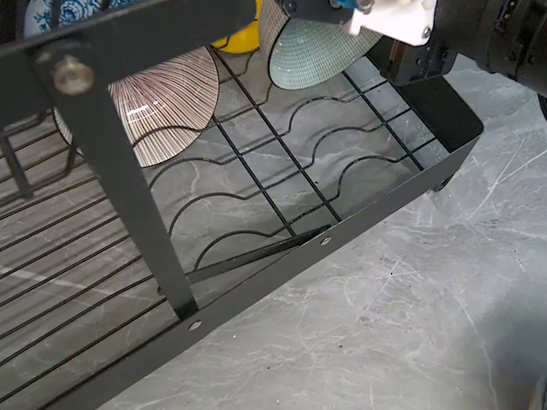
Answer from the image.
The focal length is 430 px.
Query: I'd like to know the distance between the pinkish striped bowl at pixel x=170, y=98 and the surface at x=240, y=9.
Result: 26.3 cm
Query: camera to the pinkish striped bowl at pixel x=170, y=98 distance pls
Result: 37.0 cm
Query: I want to know how far the surface at x=393, y=318 is from the surface at x=174, y=99.
Result: 24.1 cm
Query: I need to know which of the surface at x=240, y=9 and the surface at x=520, y=227 is farther from the camera.
Result: the surface at x=520, y=227
Query: Range to the surface at x=393, y=318?
Result: 32.5 cm
Query: From the viewpoint of this shot, is the surface at x=494, y=49 under 8 cm away?
Result: nope
Query: How far from the camera would you say the surface at x=174, y=99 is?
Result: 37.0 cm
Query: What is the depth value of the surface at x=170, y=153?
Result: 37.1 cm
